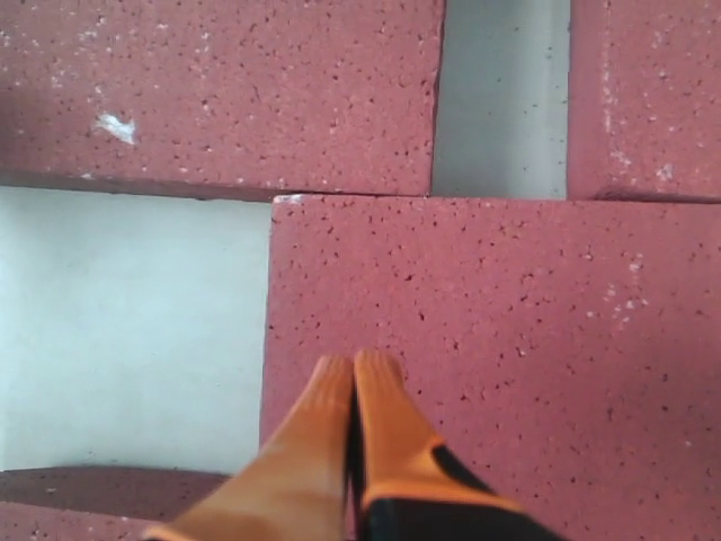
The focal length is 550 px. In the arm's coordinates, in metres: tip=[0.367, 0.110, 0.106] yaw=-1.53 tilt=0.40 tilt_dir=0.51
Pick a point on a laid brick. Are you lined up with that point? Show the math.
Laid brick: pixel (552, 327)
Going straight down, the gripper lands at: (392, 337)
Gap right in the image ≈ 0.053 m
Gap up in the image ≈ 0.006 m
Image right, in the arm's axes = (cos(yaw), sin(yaw)) = (cos(-1.53), sin(-1.53)) = (0.041, -0.999)
Image up, in the arm's axes = (-sin(yaw), cos(yaw)) = (0.999, 0.041)
Move = gap right * image right + gap up * image up = 0.053 * (0.041, -0.999) + 0.006 * (0.999, 0.041) = (0.008, -0.053) m
New position = tip + move = (0.367, 0.110) + (0.008, -0.053) = (0.375, 0.057) m
Length of the move = sqrt(0.008^2 + (-0.053)^2) = 0.054 m
Lined up (within 0.02 m)? 0.054 >= 0.02, so no
